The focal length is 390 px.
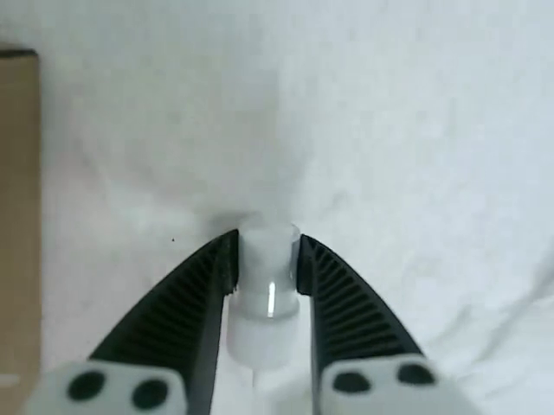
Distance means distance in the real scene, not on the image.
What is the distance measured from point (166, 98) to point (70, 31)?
0.04 meters

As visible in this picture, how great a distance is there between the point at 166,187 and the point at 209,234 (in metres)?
0.03

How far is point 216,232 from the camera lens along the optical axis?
6.27 inches

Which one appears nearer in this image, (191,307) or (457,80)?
(191,307)

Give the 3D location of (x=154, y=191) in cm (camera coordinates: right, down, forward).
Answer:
(-5.0, -0.6, 15.0)

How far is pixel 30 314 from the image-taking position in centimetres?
16.1

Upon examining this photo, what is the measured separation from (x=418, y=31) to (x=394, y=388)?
114 mm

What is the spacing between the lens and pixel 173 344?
91mm

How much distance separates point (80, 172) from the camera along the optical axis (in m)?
0.15

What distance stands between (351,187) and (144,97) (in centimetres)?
8.3

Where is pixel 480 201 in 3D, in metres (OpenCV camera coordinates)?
(0.080, -0.003, 0.159)

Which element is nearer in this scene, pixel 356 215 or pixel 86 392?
pixel 86 392

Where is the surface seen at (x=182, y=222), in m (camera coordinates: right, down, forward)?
(-0.041, 0.006, 0.157)

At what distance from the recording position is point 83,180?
149mm

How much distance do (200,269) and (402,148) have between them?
0.288 feet

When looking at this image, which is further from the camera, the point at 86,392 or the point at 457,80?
the point at 457,80

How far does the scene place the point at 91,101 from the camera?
136 mm

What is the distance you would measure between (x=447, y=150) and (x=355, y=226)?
0.05 metres

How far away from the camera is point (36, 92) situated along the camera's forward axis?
129 millimetres

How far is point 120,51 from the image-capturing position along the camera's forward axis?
130 mm

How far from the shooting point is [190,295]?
0.349 feet
